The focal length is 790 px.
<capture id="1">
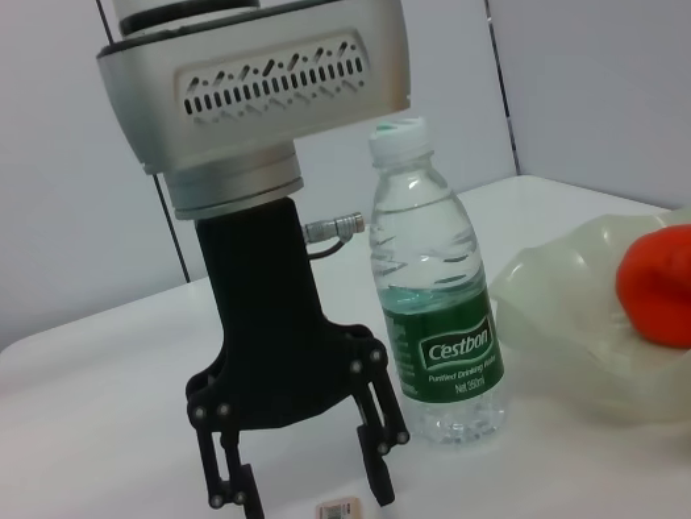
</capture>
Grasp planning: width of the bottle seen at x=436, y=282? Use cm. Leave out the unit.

5.8

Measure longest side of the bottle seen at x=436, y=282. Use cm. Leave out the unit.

17.9

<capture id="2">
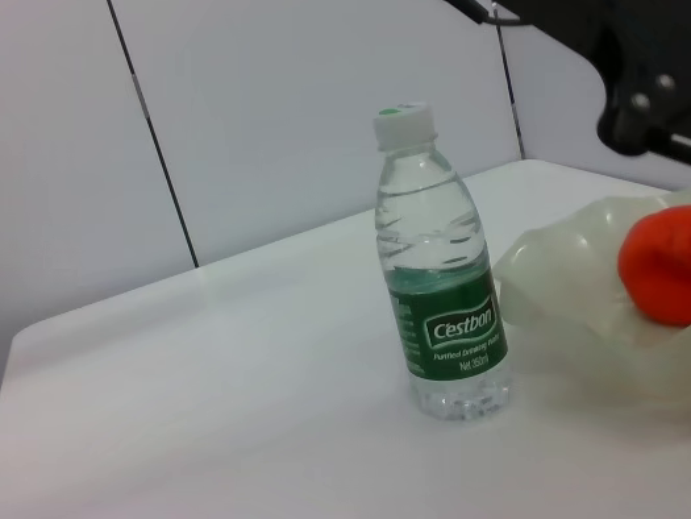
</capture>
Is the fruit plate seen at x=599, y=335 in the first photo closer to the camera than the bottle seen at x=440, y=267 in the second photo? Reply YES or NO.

NO

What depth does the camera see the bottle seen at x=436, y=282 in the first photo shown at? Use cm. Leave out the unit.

41.7

